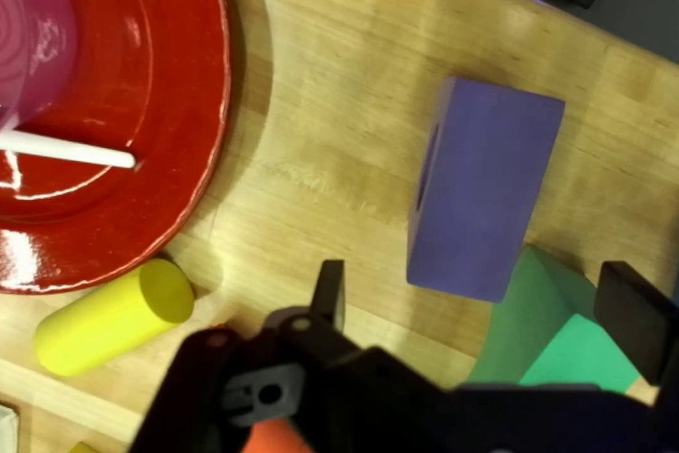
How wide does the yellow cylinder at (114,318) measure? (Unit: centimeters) 3.6 centimeters
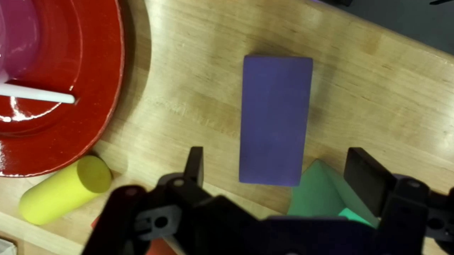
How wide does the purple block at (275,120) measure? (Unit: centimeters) 3.7 centimeters
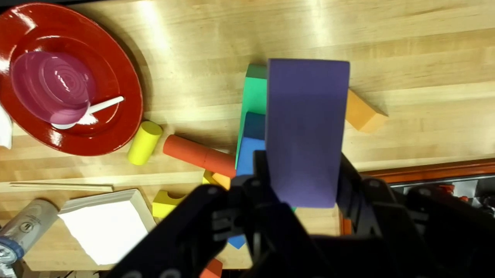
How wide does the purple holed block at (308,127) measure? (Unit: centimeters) 3.8 centimeters
